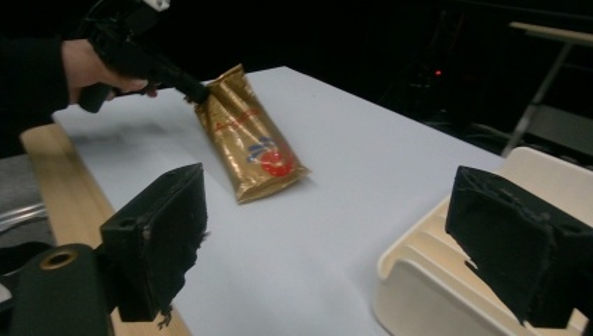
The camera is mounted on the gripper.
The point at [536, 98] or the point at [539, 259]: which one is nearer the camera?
the point at [539, 259]
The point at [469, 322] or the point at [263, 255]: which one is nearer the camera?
the point at [469, 322]
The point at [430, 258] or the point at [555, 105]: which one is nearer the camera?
the point at [430, 258]
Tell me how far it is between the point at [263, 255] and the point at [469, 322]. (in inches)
6.9 inches
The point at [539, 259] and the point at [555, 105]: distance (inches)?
74.5 inches
